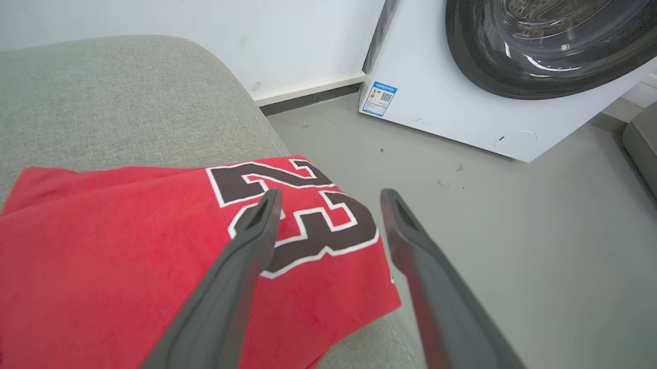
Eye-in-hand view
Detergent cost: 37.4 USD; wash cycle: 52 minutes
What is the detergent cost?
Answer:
The detergent cost is 37.4 USD.
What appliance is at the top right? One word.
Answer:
Washer
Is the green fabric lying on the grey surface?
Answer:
The fabric lying on the grey surface is red, not green.
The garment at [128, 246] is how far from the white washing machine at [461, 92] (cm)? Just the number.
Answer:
86.1
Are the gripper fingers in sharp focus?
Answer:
No, the gripper fingers look blurry.
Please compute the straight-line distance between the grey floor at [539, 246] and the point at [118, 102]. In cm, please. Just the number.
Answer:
92.5
